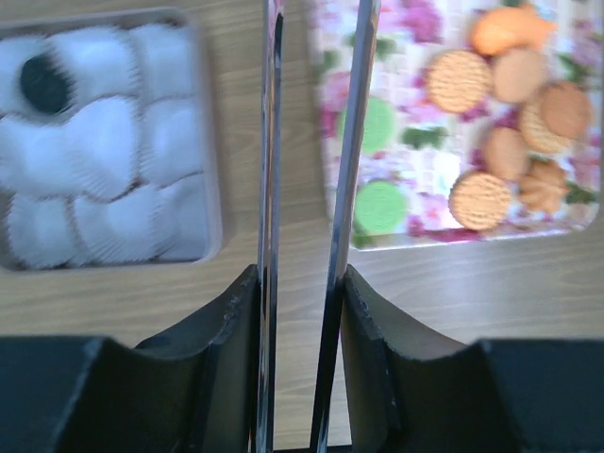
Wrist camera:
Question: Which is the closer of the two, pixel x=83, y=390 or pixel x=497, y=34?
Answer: pixel x=83, y=390

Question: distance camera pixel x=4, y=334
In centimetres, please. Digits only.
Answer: 35.7

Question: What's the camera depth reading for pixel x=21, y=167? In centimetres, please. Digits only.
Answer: 30.4

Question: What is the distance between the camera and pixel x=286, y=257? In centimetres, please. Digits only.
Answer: 33.1

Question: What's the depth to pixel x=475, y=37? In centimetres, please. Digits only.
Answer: 28.0

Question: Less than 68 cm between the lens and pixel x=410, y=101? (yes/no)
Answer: Yes.

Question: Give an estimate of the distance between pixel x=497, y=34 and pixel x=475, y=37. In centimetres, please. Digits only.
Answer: 1.6

